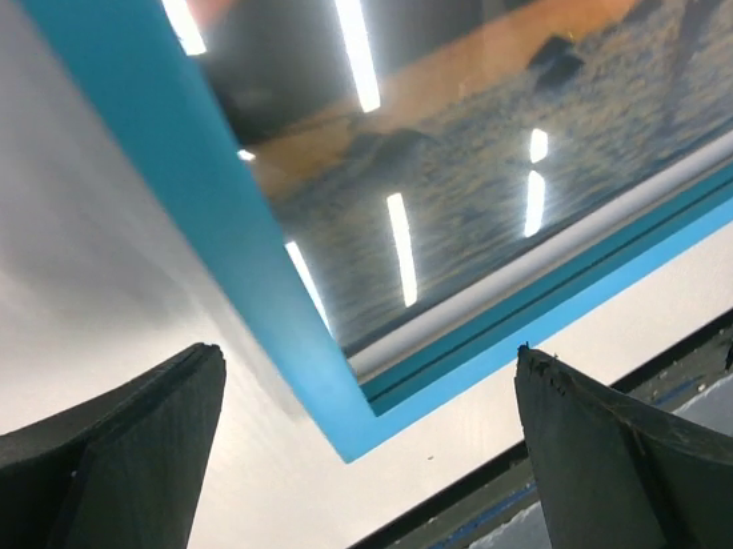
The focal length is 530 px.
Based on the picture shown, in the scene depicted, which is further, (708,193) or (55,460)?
(708,193)

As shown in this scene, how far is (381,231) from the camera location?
6.60 inches

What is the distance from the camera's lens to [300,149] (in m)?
0.136

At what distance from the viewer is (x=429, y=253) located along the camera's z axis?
185mm

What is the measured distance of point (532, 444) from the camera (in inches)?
5.10

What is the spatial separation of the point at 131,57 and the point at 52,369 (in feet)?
0.301

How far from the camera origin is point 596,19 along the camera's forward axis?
0.154 meters

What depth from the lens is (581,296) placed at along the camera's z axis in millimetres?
222

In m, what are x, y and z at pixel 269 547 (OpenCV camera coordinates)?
(-0.053, 0.148, 0.280)

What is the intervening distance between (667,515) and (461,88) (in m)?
0.116

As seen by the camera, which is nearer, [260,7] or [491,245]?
[260,7]

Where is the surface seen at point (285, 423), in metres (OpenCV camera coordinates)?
(-0.033, 0.061, 0.213)

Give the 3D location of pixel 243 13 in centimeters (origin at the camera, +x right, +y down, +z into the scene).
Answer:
(-2.5, -5.4, 11.0)

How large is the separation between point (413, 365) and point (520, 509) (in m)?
0.318

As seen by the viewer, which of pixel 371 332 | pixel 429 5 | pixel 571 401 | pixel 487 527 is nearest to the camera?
pixel 571 401

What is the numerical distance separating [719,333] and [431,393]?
13.52 inches

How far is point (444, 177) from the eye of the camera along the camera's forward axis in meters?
0.166

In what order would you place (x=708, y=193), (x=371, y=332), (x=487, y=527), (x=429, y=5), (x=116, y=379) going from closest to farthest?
(x=429, y=5)
(x=116, y=379)
(x=371, y=332)
(x=708, y=193)
(x=487, y=527)

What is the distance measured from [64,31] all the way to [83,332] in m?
0.081

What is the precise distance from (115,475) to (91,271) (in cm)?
6.4

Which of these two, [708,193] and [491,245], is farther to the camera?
[708,193]

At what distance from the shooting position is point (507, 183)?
0.596ft

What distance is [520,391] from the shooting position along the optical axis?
0.462 feet
